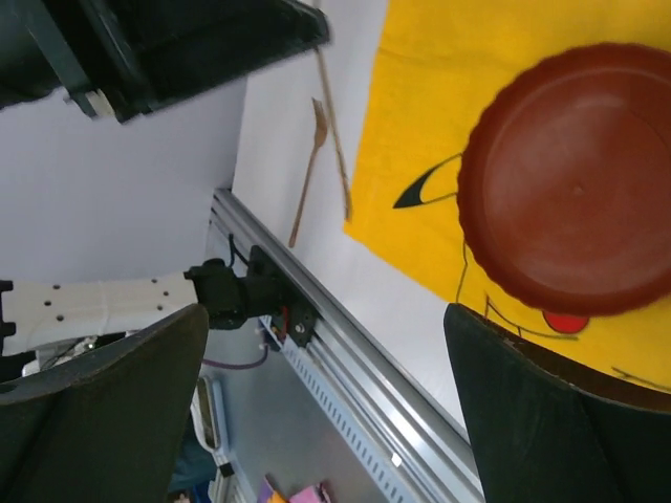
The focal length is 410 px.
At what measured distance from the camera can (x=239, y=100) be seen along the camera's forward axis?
759 mm

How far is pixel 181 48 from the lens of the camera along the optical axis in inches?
6.83

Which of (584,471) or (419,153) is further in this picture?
(419,153)

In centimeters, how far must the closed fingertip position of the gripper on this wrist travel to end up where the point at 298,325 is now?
44.6

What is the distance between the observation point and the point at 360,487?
506 mm

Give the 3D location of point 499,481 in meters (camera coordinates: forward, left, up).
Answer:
(0.102, -0.041, -0.057)

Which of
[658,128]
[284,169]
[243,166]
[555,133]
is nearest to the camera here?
[658,128]

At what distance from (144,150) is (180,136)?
0.068 meters

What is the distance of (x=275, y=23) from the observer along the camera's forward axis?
0.174 meters

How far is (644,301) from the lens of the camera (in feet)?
0.787

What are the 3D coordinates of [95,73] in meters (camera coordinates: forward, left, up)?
(0.158, 0.093, 0.070)

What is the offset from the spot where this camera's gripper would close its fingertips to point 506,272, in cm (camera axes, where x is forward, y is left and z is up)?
(16.7, -13.6, 0.6)

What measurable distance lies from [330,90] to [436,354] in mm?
329

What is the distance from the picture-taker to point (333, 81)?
492 mm

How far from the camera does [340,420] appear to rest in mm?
533

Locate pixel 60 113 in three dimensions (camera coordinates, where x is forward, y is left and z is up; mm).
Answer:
(623, 422, 217)

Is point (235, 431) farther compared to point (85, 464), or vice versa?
point (235, 431)

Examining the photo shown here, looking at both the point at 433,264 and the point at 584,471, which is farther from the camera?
the point at 433,264

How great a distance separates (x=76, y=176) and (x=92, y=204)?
5.8 cm

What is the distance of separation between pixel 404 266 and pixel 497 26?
0.225 m

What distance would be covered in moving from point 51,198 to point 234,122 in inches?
13.29

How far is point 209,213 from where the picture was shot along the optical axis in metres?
0.855

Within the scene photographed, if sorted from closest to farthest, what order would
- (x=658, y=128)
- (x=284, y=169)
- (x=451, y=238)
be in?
(x=658, y=128) → (x=451, y=238) → (x=284, y=169)

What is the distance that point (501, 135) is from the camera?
1.042 ft

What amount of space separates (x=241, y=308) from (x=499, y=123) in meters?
0.393

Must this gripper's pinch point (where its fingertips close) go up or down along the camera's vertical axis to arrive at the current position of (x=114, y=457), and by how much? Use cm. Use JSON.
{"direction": "down", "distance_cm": 2.2}

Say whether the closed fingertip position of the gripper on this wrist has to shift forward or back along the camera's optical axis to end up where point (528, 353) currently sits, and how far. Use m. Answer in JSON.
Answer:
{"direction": "back", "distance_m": 0.051}
